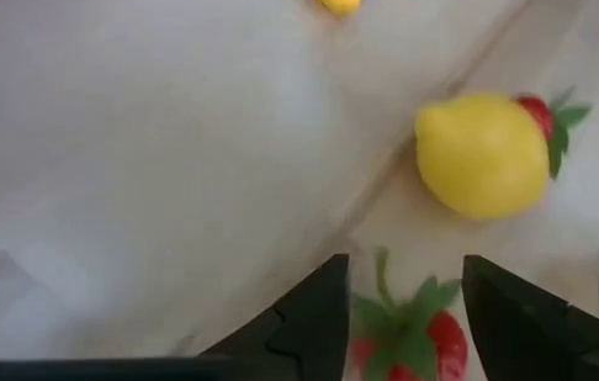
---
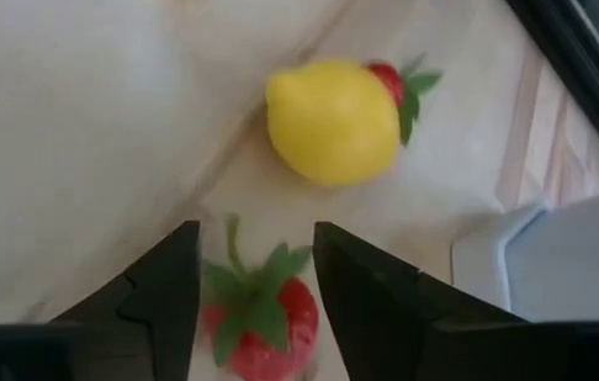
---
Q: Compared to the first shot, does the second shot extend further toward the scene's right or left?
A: right
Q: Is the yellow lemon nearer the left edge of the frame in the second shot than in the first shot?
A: yes
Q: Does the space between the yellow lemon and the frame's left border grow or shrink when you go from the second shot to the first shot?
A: grow
